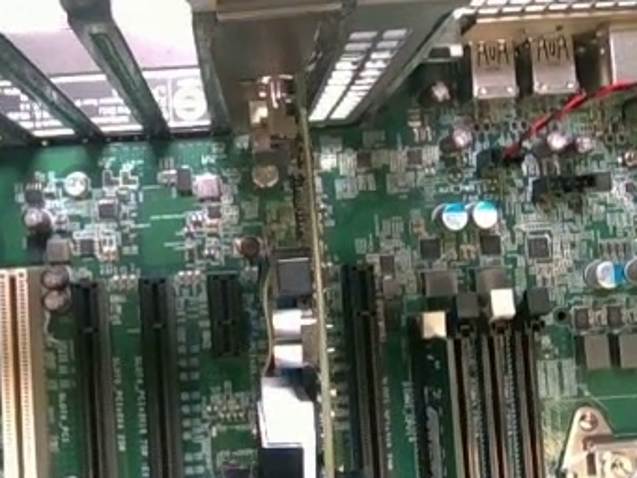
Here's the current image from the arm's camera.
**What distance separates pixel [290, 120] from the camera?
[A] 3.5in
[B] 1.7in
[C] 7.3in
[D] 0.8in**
C

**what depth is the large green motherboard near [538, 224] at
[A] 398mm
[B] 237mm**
B

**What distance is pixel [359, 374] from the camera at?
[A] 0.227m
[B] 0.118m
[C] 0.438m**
A

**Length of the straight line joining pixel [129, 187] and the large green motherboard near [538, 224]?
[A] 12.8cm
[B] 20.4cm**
A

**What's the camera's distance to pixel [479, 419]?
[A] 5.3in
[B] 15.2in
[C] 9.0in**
C

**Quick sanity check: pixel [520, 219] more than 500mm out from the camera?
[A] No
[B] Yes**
A

